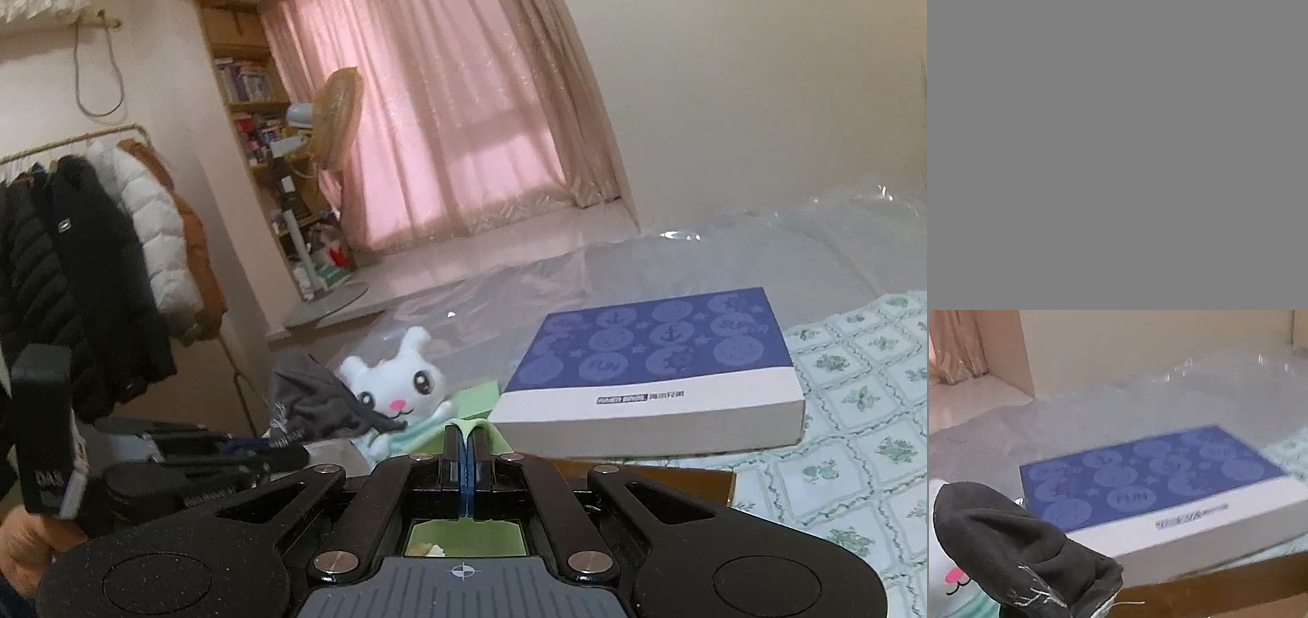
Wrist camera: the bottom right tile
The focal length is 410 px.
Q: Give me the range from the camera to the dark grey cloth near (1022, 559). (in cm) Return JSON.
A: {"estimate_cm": 15.7}
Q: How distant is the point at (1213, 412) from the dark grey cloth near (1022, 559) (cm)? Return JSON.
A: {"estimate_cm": 84.4}
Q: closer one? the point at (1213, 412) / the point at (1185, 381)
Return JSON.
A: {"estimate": "point at (1213, 412)"}
